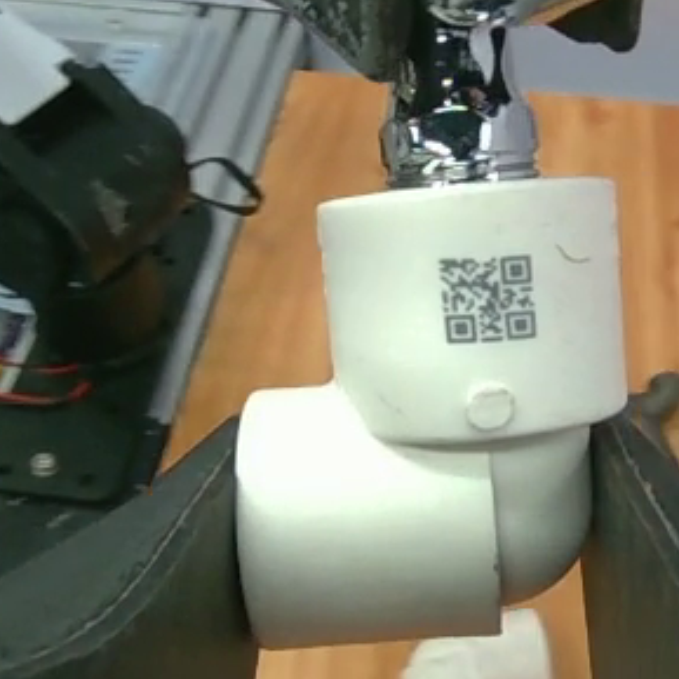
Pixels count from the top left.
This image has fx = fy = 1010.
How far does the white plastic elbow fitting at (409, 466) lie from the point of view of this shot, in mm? 122
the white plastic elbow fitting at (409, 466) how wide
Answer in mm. 48
